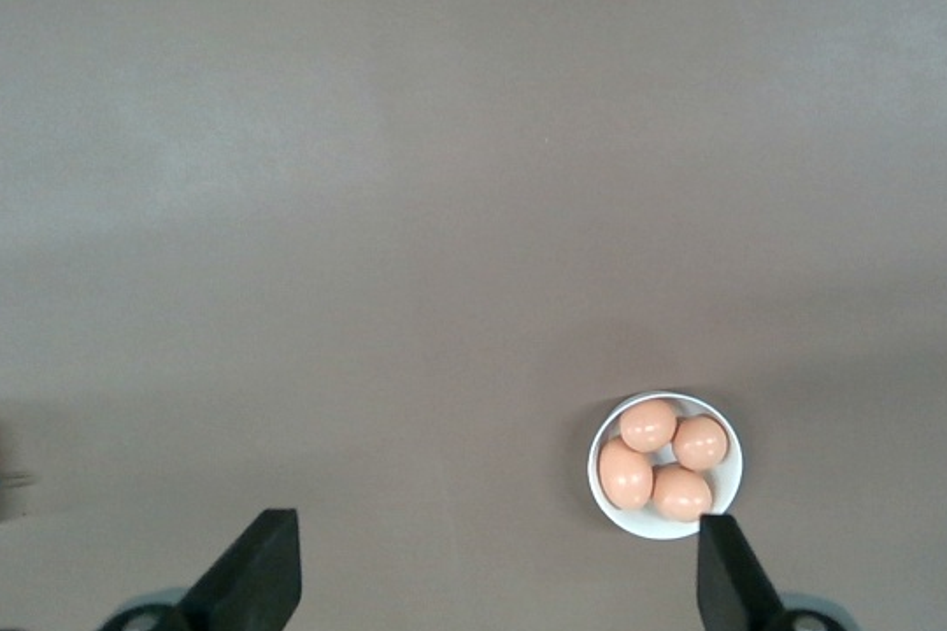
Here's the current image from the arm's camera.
**Question:** Which way is the brown egg @ x=683, y=496 from the fingertips, left or right, and how far, in centimeters?
**Answer:** 12 cm right

**Question:** Need depth of the brown egg @ x=683, y=496 from the camera. [centimeters]
**Answer:** 51 cm

**Question:** Is the target, the bowl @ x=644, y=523, left or right of where the fingers are?
**Answer:** Right

**Question:** Quick one: depth of the bowl, in centimeters?
**Answer:** 53 cm

